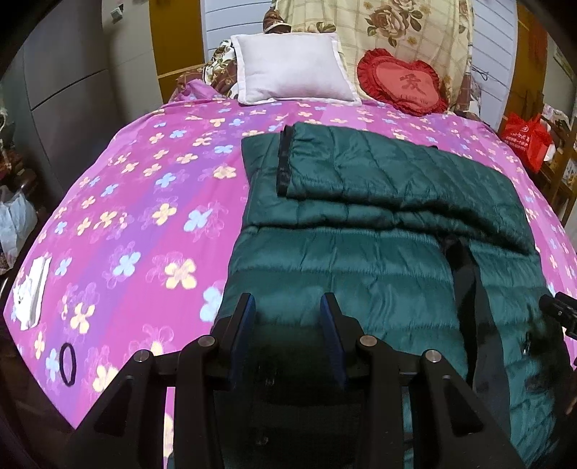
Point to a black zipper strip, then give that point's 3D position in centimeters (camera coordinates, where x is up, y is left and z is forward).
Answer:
(283, 164), at (7.7, 0.5, 21.1)

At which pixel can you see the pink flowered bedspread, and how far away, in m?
(152,202), 0.281 m

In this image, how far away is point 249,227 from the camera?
20.7 centimetres

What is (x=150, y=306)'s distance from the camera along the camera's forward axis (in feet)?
0.591

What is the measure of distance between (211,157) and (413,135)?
0.488 m

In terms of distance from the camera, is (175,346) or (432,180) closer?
(175,346)

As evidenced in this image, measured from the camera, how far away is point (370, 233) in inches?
7.93

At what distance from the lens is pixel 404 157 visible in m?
0.222

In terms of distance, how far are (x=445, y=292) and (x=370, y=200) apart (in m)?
0.109

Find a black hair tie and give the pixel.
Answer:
(67, 363)

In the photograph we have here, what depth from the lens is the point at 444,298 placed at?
6.06 inches

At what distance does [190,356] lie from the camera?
6.6 cm

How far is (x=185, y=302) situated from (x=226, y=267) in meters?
0.053

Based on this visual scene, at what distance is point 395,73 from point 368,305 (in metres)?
1.019

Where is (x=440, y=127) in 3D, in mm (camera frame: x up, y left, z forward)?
(417, -550, 587)

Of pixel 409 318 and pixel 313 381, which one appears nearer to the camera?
pixel 313 381

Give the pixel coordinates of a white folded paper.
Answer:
[31, 294]

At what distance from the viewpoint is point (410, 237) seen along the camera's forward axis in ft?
0.659

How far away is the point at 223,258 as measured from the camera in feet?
0.714

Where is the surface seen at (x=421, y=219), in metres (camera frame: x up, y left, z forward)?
(0.022, -0.131, 0.190)

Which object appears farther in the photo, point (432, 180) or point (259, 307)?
point (432, 180)
